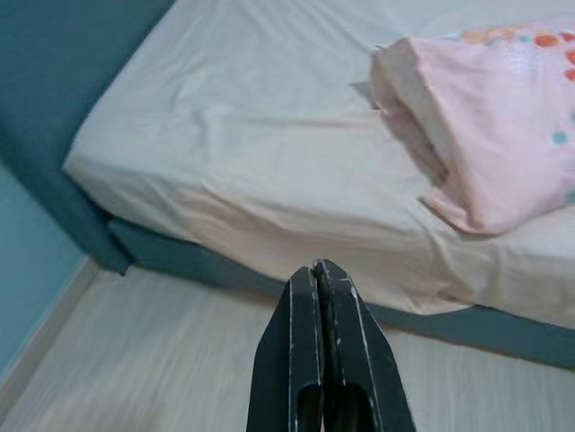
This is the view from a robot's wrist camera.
For this image, determine the depth of the point at (525,380).
a: 80.8 centimeters
b: 201.1 centimeters
c: 127.5 centimeters
d: 51.2 centimeters
Answer: a
Give me the range from the camera to the point at (234,13).
a: 172.1 centimeters
b: 89.0 centimeters
Answer: b
Identify whichever of the point at (446,203) and the point at (127,337) lies farther from the camera.
a: the point at (446,203)
b: the point at (127,337)
Answer: b
At what distance from the camera does the point at (296,62) appear?
a: 78.6 centimeters
b: 149.3 centimeters
Answer: a
For the log: distance between the point at (446,203) and the point at (469,367)?
a: 46.8 centimeters
b: 79.3 centimeters
Answer: a
For the point at (203,123) and the point at (469,367), whose distance to the camera is larger?
a: the point at (469,367)
b: the point at (203,123)
Answer: a
How far does the point at (234,13) sit from the point at (203,123)?
a: 113.8 centimeters
b: 66.6 centimeters
c: 194.4 centimeters
d: 39.0 centimeters
Answer: d
